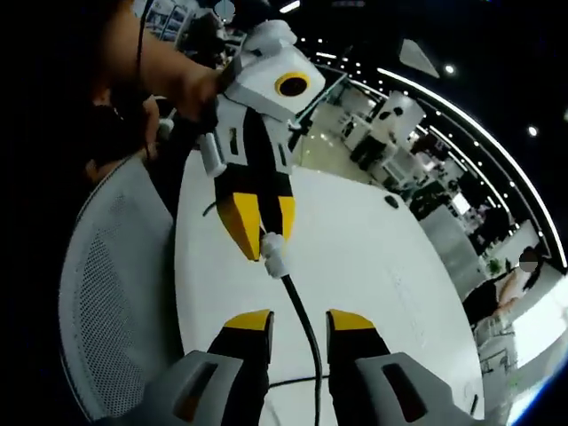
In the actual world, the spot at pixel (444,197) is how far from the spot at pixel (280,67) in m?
about 2.61 m

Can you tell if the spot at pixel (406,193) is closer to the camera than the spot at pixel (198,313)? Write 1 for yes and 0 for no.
0

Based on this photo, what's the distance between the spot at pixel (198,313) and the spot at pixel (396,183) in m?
about 3.14 m

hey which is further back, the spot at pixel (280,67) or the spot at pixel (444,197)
the spot at pixel (444,197)

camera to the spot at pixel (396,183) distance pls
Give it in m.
about 2.67 m

